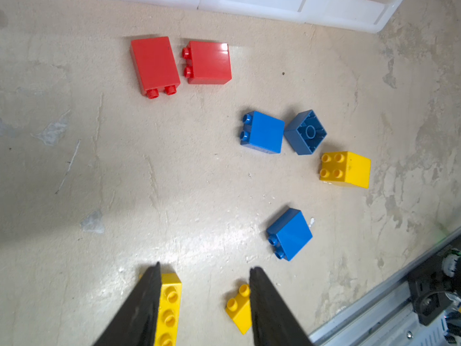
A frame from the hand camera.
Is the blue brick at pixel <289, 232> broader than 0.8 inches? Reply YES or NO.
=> YES
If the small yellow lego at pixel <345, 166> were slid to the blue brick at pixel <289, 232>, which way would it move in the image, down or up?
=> down
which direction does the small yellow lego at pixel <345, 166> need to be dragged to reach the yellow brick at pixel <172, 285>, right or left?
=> left
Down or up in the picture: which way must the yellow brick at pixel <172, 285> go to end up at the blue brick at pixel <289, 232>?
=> up
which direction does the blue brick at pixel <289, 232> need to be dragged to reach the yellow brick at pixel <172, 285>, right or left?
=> left
